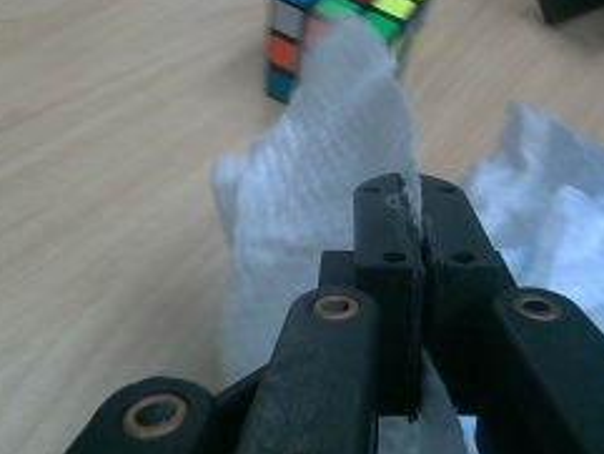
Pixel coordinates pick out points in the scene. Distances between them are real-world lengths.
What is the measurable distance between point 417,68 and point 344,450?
272 mm

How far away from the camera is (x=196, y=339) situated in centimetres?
20.2

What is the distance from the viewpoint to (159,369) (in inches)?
7.67

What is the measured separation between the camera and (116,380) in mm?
192

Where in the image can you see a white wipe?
(324,166)

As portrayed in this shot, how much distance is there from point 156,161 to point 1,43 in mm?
104

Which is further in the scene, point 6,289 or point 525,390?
point 6,289

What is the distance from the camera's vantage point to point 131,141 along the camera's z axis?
0.247 metres

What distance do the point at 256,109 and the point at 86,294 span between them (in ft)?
0.377

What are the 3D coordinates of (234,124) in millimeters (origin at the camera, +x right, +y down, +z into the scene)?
(-31, -48, 258)

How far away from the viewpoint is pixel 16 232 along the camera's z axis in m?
0.218

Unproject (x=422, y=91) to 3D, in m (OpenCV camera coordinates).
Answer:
(0.065, -0.073, 0.284)

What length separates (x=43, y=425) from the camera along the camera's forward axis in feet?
0.600

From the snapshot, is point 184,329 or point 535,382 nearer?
point 535,382

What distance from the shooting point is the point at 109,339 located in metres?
0.199

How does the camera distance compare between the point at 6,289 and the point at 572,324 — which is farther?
the point at 6,289

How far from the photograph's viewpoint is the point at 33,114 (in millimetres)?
250
